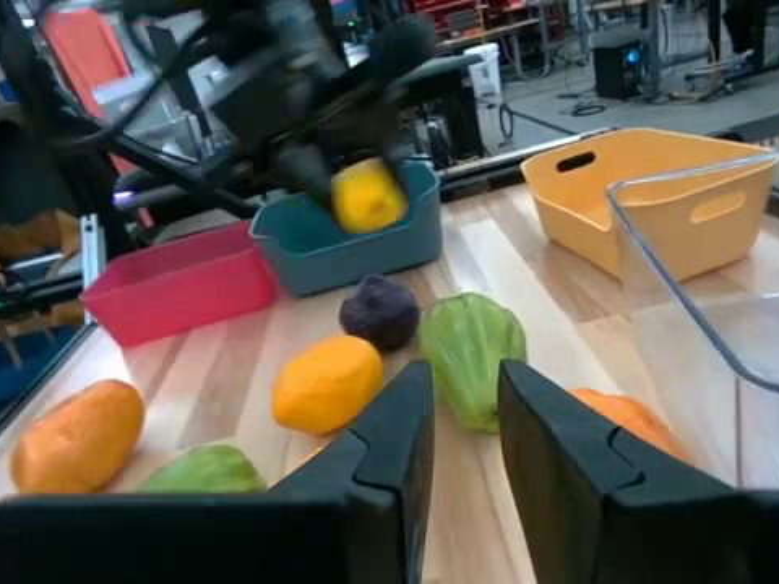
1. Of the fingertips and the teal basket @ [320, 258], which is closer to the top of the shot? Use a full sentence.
The teal basket @ [320, 258] is closer to the top edge than the fingertips.
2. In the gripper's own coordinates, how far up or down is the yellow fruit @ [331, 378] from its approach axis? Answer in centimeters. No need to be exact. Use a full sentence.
The up/down move of the end effector in its own frame that lines it up with the yellow fruit @ [331, 378] is 11 centimeters down.
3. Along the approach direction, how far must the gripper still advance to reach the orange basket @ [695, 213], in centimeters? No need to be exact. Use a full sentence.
Ignoring sideways offset, the orange basket @ [695, 213] is ahead of the fingertips along the gripper's pointing direction by 29 centimeters.
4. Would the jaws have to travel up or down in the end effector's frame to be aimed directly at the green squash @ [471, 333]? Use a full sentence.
In the tool frame, the vertical direction toward the green squash @ [471, 333] is down.
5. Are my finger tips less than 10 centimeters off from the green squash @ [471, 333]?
no
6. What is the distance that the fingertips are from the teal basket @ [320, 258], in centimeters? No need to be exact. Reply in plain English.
Straight-line range from the fingertips to the teal basket @ [320, 258]: 45 centimeters.
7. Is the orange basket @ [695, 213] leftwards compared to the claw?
no
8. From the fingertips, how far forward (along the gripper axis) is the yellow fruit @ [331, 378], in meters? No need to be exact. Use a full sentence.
Moving straight along its axis, the tool tip reaches the level of the yellow fruit @ [331, 378] after 0.20 meters.
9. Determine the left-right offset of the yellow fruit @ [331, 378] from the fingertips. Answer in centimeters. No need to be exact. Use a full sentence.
The lateral offset of the yellow fruit @ [331, 378] from the gripper fingertips is 6 centimeters left.
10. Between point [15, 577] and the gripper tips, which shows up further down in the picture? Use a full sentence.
In the picture, point [15, 577] appears further down.
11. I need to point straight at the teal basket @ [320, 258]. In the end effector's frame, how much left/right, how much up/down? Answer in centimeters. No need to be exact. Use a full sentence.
Aligning the claw with the teal basket @ [320, 258] in the tool frame takes 11 centimeters left and 10 centimeters down.
